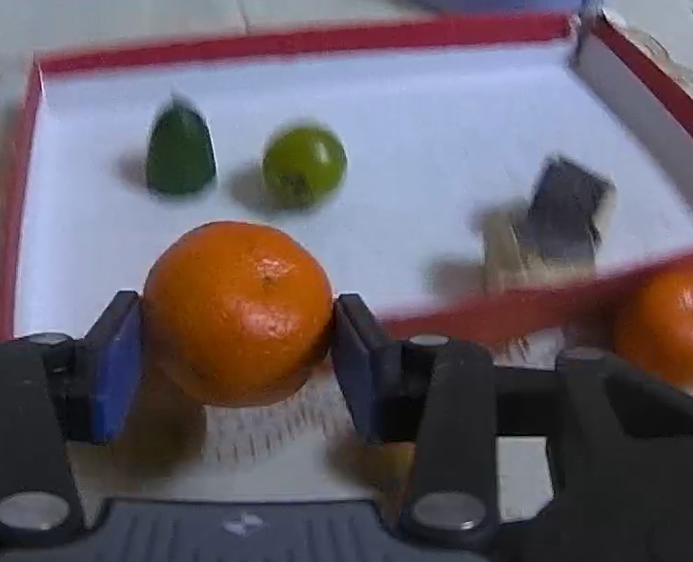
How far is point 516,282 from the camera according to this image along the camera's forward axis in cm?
24.1

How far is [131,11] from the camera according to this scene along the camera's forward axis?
424 mm

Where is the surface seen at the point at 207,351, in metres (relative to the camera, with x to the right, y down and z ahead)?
(-0.026, 0.014, 0.134)

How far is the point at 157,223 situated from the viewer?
28.1 cm

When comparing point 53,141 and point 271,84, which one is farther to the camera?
point 271,84

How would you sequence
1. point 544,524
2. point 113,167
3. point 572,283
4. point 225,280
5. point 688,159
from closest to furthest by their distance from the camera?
1. point 544,524
2. point 225,280
3. point 572,283
4. point 113,167
5. point 688,159

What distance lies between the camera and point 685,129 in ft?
1.085

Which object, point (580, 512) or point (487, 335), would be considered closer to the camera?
point (580, 512)

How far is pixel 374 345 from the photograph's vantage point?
118mm

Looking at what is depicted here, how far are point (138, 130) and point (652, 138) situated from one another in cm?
26.6

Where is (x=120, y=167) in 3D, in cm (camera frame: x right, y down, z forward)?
(-10.1, -5.0, 30.5)

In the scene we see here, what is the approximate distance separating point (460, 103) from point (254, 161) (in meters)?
0.120

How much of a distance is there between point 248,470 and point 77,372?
0.118 metres

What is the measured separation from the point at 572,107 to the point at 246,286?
294mm

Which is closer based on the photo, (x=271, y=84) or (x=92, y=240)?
(x=92, y=240)

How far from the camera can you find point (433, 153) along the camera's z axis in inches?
13.05

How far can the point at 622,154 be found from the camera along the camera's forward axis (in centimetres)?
34.5

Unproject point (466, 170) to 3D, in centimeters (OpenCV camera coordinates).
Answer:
(5.6, -4.9, 32.5)

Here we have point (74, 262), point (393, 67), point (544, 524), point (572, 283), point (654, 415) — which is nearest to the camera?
point (544, 524)

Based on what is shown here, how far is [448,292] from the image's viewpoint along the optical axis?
271 mm

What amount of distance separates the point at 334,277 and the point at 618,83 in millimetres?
219

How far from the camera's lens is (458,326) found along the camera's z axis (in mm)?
232
